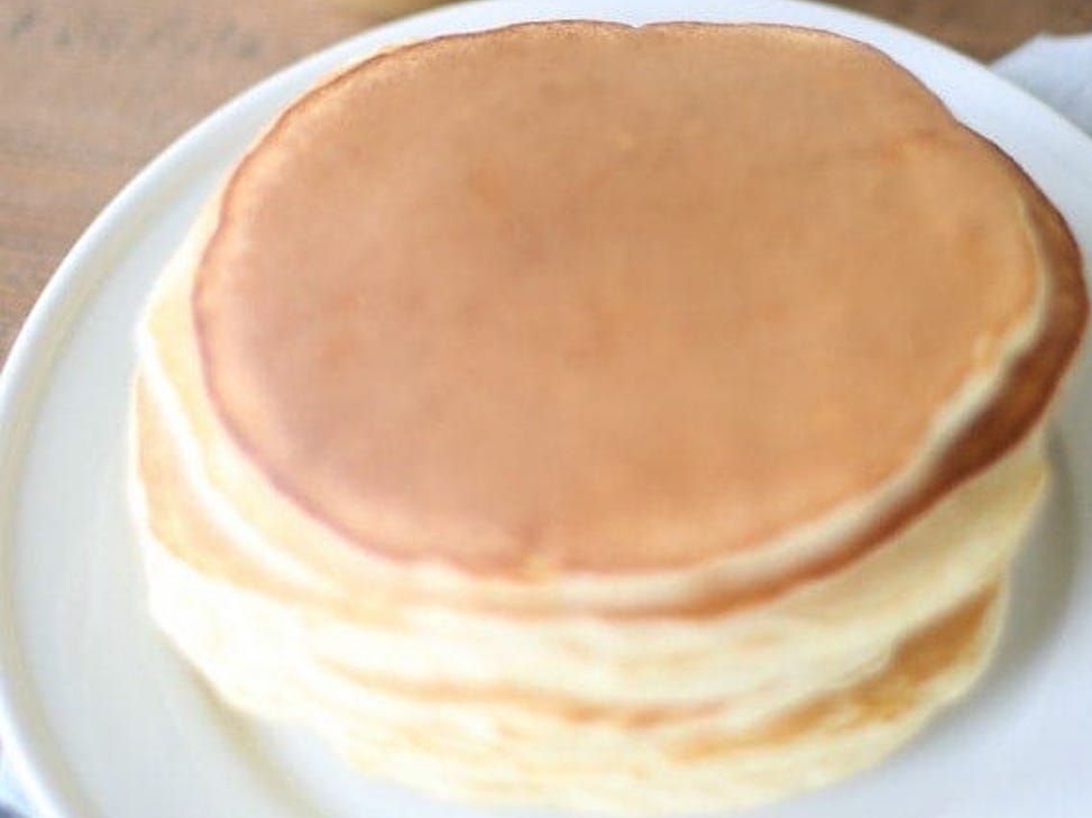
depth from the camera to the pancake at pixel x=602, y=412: 468 millimeters
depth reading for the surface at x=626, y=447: 464 millimeters
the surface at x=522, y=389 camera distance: 470 millimeters
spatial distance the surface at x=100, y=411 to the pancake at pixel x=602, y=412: 106 millimeters
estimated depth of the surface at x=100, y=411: 530 millimeters
